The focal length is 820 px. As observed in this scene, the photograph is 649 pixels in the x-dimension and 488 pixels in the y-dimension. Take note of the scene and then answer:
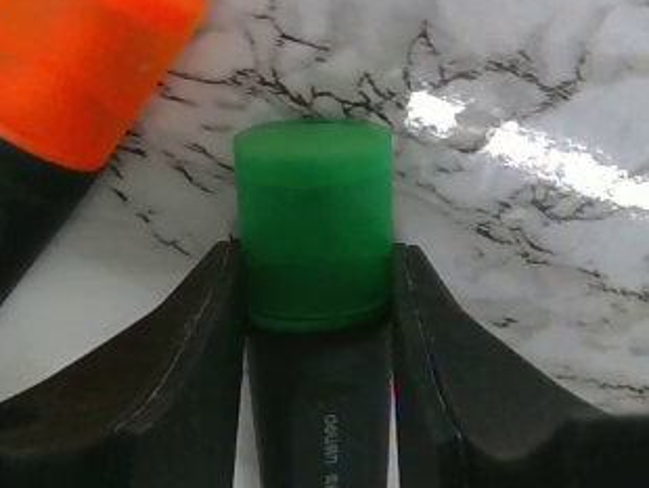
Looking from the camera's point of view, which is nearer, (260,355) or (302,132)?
(260,355)

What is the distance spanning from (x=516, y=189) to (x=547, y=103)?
17 mm

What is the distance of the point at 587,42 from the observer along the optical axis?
0.443 ft

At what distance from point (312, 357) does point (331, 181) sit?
3.3cm

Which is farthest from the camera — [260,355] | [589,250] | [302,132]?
[589,250]

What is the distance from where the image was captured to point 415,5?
130 millimetres

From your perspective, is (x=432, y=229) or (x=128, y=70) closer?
(x=128, y=70)

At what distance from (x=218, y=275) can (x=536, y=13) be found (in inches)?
2.64

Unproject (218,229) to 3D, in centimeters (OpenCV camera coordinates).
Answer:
(-1.9, -0.3, 15.1)

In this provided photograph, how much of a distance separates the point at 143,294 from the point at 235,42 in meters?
0.05

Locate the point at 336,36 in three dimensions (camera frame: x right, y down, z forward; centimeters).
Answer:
(0.2, -3.4, 13.2)

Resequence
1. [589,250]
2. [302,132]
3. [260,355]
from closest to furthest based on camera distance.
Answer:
[260,355] → [302,132] → [589,250]

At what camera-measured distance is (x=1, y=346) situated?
0.530 ft

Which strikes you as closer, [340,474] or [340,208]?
[340,208]

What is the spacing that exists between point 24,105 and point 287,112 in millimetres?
43

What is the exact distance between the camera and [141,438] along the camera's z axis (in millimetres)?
68

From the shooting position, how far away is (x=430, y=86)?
0.452 feet

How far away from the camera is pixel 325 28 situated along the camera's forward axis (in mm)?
131

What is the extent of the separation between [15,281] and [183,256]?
0.03 meters

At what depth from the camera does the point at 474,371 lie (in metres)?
0.09

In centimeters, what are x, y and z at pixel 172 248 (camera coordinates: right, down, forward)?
(-2.8, 0.0, 15.2)

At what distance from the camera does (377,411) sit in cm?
7.9

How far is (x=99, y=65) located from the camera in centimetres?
11.7
